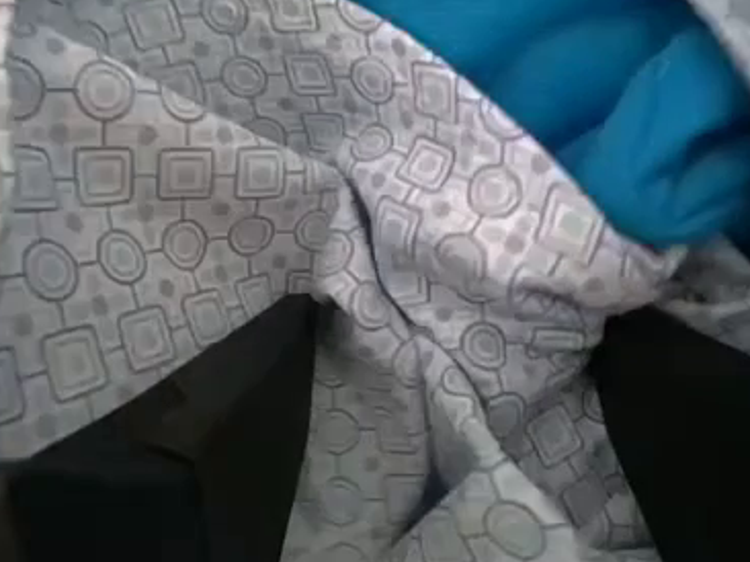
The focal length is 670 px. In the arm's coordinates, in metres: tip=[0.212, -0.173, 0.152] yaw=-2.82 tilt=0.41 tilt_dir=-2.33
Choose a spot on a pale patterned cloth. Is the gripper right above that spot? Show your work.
Pale patterned cloth: pixel (248, 202)
Spot straight below the gripper: (460, 336)
Gap right in the picture: about -0.032 m
Gap up in the picture: about 0.022 m
Picture right, in the arm's axes = (cos(yaw), sin(yaw)) = (cos(-2.82), sin(-2.82)) = (-0.949, -0.316)
Picture up, in the arm's axes = (-sin(yaw), cos(yaw)) = (0.316, -0.949)
Move = gap right * picture right + gap up * picture up = -0.032 * (-0.949, -0.316) + 0.022 * (0.316, -0.949) = (0.037, -0.011) m
New position = tip + move = (0.212, -0.173) + (0.037, -0.011) = (0.249, -0.184) m
Distance to move = sqrt(0.037^2 + (-0.011)^2) = 0.039 m
Lined up (within 0.02 m)? 0.039 >= 0.02, so no
